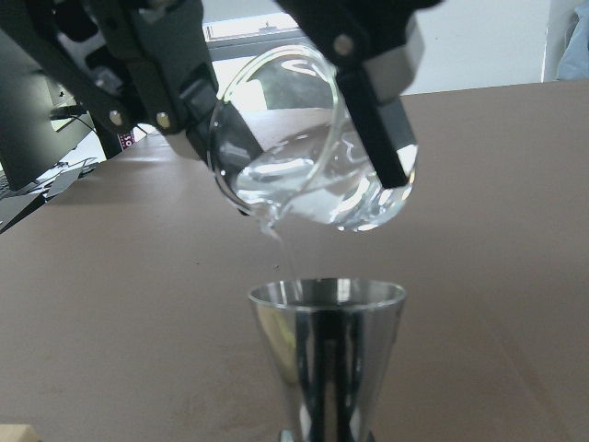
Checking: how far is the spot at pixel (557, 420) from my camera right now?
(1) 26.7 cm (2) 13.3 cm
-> 1
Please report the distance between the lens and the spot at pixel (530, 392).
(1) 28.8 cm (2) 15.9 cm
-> 1
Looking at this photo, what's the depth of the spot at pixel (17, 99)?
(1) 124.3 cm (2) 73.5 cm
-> 2
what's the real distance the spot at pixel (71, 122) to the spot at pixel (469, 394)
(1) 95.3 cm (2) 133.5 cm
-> 1
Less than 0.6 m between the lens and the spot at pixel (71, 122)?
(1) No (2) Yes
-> 1
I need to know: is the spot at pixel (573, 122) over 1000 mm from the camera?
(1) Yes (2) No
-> 2
